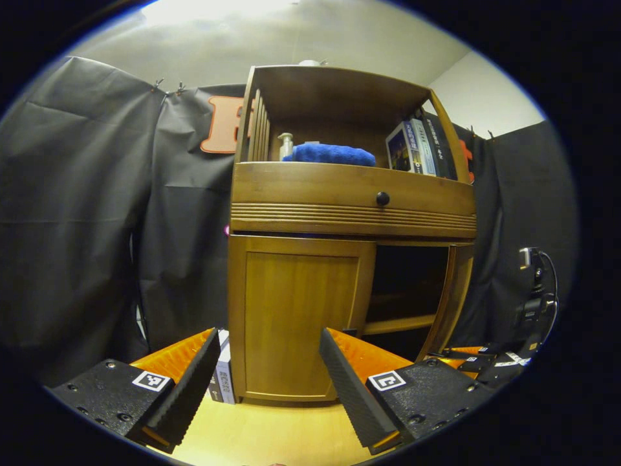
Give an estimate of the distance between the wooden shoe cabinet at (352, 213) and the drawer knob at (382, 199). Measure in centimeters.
6.7 centimeters.
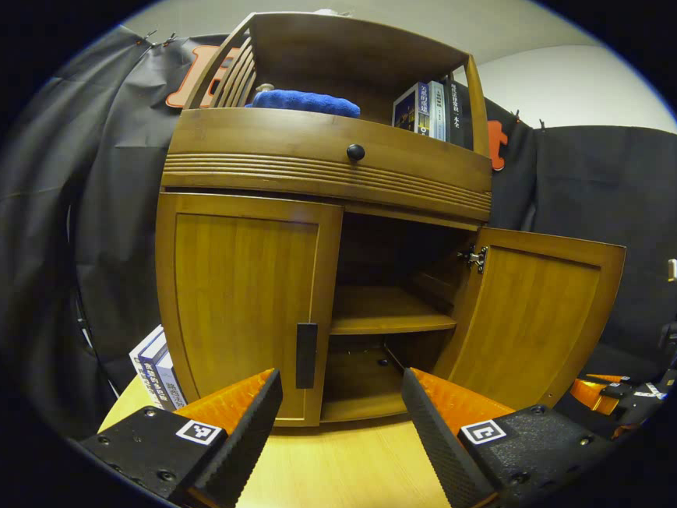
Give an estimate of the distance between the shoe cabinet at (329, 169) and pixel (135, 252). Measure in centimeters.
64.2 centimeters.
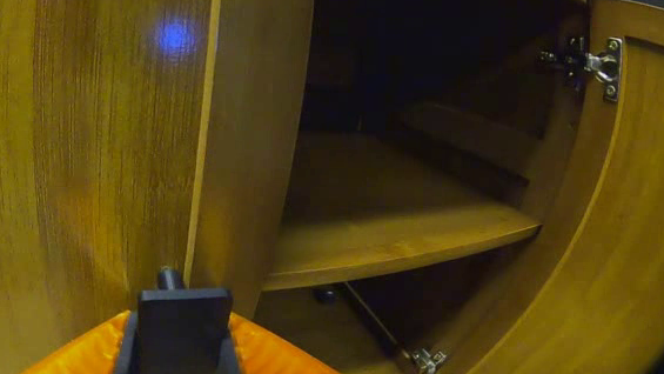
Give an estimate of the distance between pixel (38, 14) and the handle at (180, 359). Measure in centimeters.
14.0 centimeters.
